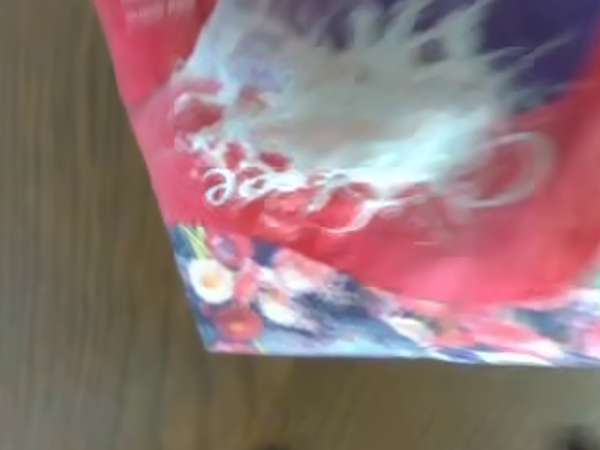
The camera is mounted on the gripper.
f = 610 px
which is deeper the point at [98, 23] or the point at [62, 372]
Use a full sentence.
Of the two, the point at [98, 23] and the point at [62, 372], the farther is the point at [62, 372].
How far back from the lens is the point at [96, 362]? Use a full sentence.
The depth of the point at [96, 362] is 11.4 in.
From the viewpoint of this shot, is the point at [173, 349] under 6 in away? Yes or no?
No.
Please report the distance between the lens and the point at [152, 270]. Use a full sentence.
From where the picture was taken, the point at [152, 270] is about 10.0 in away.
